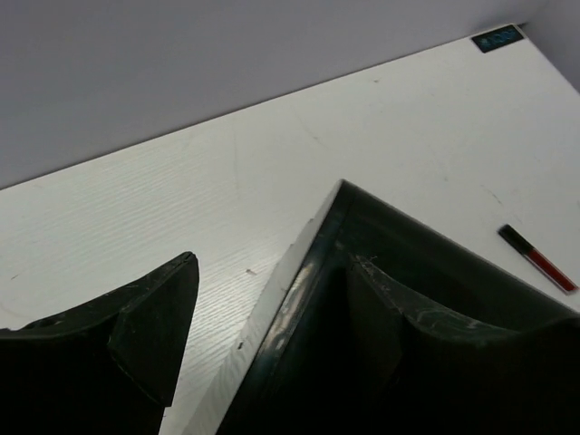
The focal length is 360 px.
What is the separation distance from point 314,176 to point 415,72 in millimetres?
236

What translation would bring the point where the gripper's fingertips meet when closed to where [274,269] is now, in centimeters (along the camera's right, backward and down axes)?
(-0.3, -19.0, 2.9)

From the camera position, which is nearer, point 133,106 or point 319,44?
point 133,106

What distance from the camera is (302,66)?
0.396 m

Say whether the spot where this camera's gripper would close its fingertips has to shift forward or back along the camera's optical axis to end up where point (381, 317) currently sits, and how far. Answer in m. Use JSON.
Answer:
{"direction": "back", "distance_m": 0.056}

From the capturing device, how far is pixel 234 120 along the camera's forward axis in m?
0.393

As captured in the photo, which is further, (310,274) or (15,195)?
(15,195)

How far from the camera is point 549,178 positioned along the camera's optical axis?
0.463 metres

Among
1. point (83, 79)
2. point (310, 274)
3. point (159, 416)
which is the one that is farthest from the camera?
point (83, 79)

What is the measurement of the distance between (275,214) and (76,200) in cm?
18.7

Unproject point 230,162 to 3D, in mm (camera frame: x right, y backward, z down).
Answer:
(-55, -373, -61)

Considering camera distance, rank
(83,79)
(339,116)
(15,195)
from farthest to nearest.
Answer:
(339,116)
(15,195)
(83,79)

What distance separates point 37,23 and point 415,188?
0.371m

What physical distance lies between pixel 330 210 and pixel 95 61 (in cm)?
21.7

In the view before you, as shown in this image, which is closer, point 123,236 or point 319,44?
point 123,236

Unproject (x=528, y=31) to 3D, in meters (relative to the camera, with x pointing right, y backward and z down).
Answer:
(0.431, -0.618, -0.333)

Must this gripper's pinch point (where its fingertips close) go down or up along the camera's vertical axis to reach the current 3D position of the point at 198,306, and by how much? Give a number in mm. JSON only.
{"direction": "down", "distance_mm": 59}

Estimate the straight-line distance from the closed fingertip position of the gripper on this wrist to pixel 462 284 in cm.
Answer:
9.2

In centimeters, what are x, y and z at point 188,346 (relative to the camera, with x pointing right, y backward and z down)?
(-8.1, -30.0, 10.6)

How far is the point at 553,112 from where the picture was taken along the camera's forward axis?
0.515 m

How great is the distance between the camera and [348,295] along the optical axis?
142 mm

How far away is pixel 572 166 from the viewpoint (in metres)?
0.481

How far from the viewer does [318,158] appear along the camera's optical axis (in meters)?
0.399

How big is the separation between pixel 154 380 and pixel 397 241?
117 millimetres

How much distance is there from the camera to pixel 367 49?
433 mm

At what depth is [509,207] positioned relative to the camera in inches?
16.98

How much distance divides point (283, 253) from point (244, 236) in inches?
1.63
